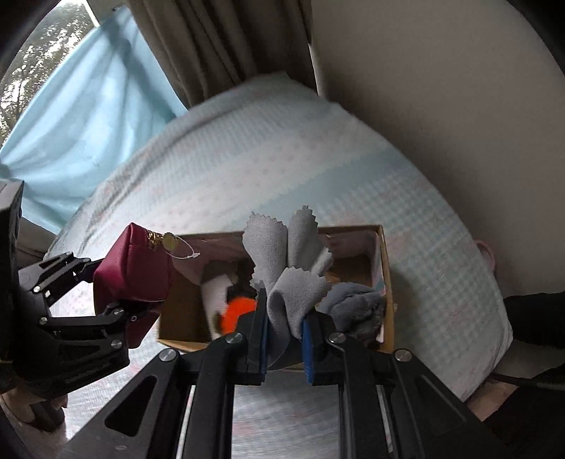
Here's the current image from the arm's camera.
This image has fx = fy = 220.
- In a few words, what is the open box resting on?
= A bed with a pale cover
- Could you estimate how far the surface at (372, 314) is from the camera? (in centimetres)
= 21.1
- what depth is the open cardboard box at (387, 282) at
(in centimetres)
= 21.8
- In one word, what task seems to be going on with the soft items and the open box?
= Tidying
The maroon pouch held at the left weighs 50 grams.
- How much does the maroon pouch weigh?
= The maroon pouch weighs 50 grams.
- How far away from the viewer does the surface at (117, 170) sit? (in centimetres)
= 56.5
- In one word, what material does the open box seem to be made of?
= Cardboard
